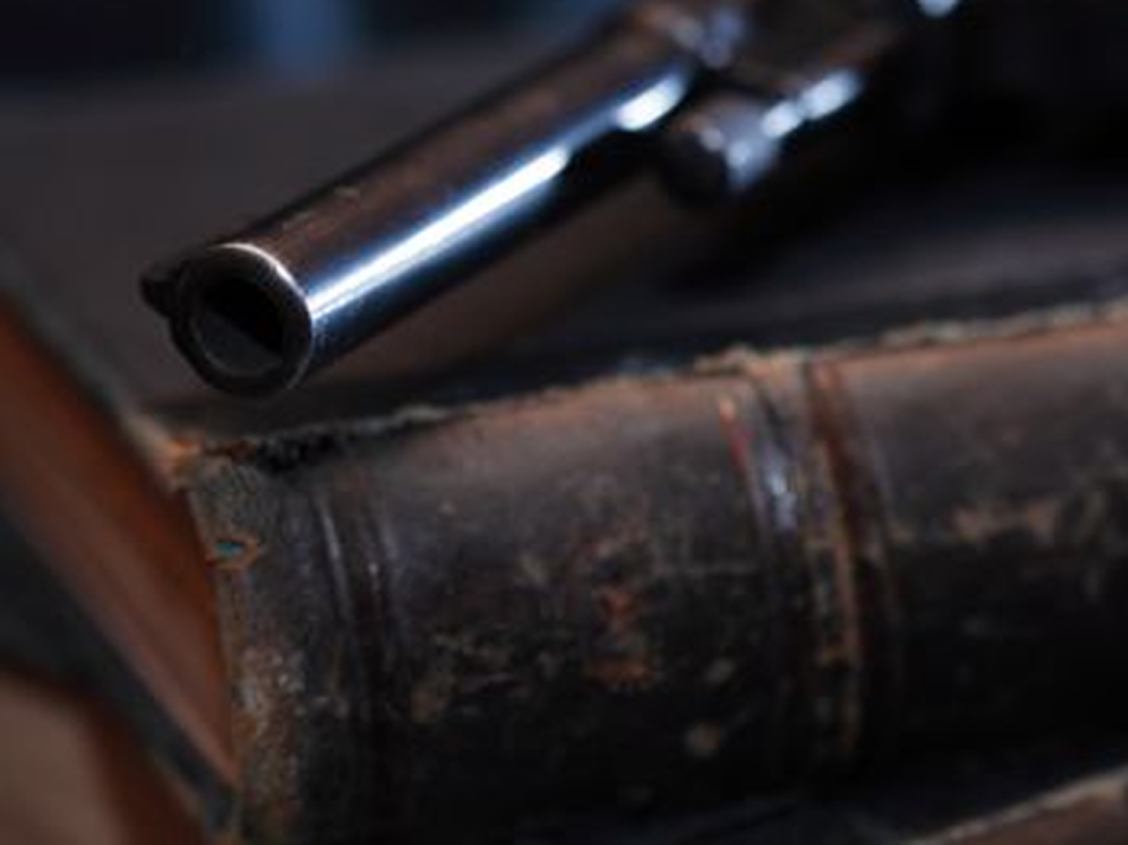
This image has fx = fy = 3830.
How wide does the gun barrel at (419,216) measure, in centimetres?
1.5 centimetres.

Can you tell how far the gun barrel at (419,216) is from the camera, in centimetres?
39.4 centimetres.

